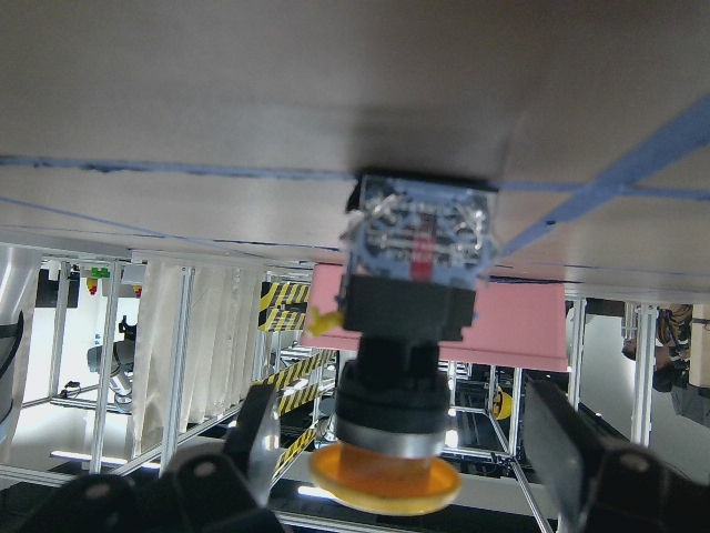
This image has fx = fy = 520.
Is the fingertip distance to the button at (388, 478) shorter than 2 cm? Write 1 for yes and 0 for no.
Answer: 0
